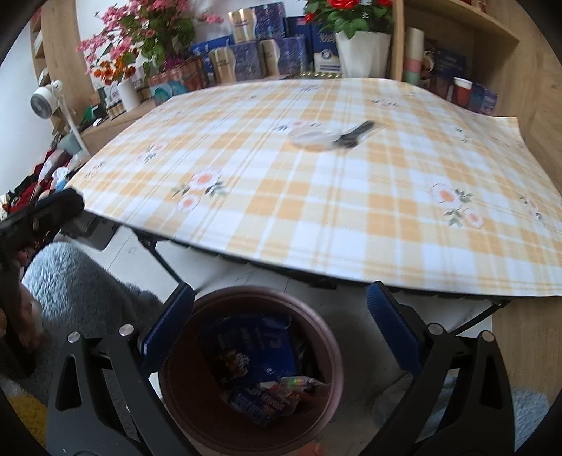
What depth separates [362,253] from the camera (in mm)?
152

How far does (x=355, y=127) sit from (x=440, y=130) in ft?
0.576

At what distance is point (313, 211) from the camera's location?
0.601ft

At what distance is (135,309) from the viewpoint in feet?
1.107

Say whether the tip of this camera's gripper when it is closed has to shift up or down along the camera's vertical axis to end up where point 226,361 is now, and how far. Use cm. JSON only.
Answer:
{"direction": "down", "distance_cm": 18.8}

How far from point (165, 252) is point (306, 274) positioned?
2.686 ft

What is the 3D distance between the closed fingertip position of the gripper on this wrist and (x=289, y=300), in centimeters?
18.0

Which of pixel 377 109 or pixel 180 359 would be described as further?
pixel 377 109

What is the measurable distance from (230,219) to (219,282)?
0.570m

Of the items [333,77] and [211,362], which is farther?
[333,77]

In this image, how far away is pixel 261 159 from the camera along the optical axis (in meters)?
0.244

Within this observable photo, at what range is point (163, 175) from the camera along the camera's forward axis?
0.832 ft

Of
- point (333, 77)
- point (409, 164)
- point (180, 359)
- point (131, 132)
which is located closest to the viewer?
point (409, 164)

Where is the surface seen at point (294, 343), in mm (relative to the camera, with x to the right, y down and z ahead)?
(20, 179, 290)

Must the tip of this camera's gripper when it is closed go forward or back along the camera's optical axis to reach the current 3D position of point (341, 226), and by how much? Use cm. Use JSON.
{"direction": "forward", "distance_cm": 4.0}

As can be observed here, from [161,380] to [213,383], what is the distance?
128 mm

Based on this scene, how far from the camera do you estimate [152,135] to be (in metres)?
0.371

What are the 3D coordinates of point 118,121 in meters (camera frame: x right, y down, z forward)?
(-0.903, -0.571, 0.837)

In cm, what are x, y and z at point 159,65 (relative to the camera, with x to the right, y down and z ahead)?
(-62.9, -82.4, 75.5)

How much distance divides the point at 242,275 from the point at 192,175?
0.520m

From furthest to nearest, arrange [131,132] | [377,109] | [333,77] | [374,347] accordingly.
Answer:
[333,77] → [374,347] → [131,132] → [377,109]

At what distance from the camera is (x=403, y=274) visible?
0.136m

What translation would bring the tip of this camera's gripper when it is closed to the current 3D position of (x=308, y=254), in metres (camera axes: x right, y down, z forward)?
(0.018, -0.015, 0.027)

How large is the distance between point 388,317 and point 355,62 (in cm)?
65.3

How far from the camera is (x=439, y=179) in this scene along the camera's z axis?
197mm

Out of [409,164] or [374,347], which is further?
[374,347]

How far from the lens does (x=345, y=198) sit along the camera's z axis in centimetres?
19.0
